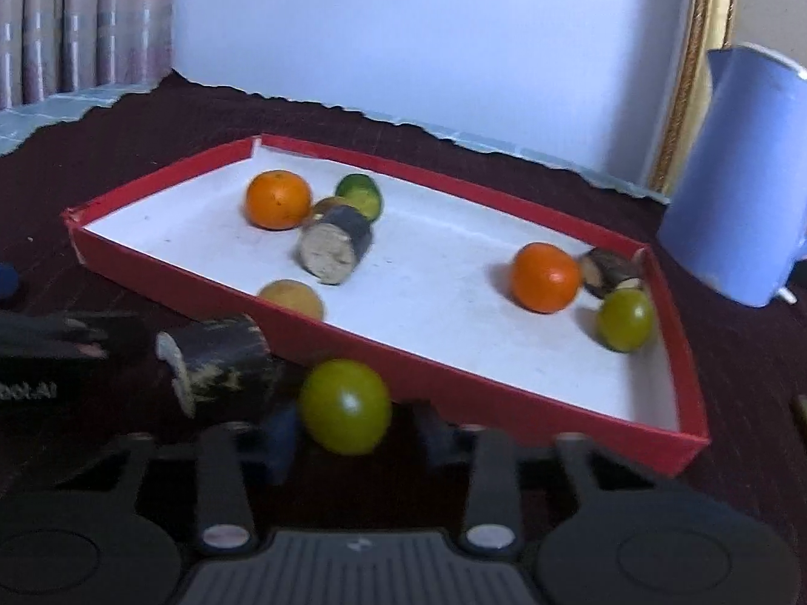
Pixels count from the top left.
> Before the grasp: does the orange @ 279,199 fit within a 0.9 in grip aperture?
no
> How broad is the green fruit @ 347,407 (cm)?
2.9 cm
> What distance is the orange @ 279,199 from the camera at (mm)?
266 mm
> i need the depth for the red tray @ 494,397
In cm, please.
14.4 cm
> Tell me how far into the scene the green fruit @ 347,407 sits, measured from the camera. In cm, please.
12.5 cm
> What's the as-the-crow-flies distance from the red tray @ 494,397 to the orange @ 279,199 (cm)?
18.0 cm
